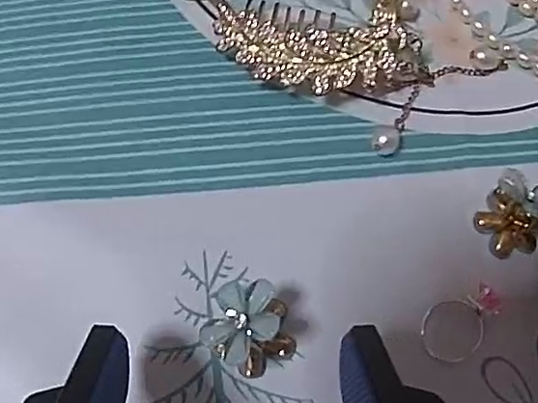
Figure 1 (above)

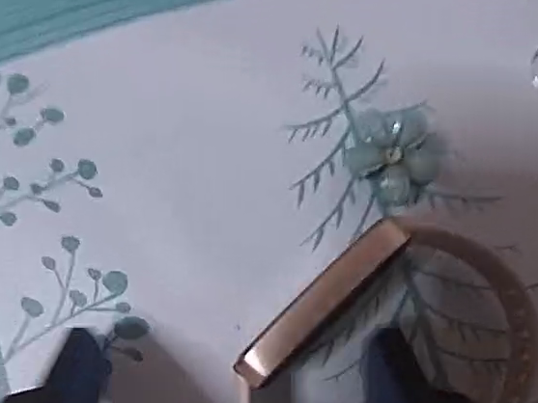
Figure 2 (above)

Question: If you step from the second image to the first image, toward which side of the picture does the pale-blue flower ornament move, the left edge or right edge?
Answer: left edge

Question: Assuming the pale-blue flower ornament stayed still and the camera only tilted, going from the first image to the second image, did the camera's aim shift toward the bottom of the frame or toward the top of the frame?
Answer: toward the bottom of the frame

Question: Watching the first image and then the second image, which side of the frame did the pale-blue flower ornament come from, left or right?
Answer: left

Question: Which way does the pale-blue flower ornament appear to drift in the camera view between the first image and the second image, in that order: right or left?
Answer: right

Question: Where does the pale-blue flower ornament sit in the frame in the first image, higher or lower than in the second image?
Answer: lower

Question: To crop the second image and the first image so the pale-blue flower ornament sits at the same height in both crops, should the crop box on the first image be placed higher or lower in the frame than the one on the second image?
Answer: lower

